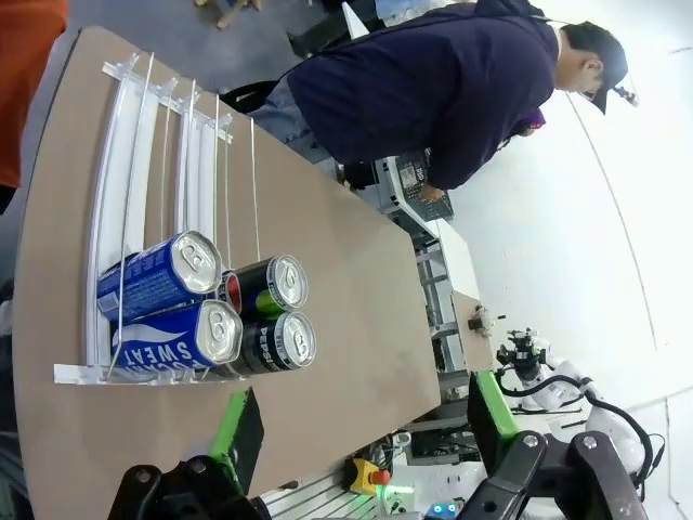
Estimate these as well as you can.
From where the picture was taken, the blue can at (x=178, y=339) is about 0.3 metres away.
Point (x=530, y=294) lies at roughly 3.9 metres from the camera.
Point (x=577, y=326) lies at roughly 3.6 metres from the camera.
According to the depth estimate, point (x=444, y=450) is 2.9 metres from the camera.
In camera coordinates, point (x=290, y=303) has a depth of 0.4 metres.
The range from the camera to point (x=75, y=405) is 0.3 metres.
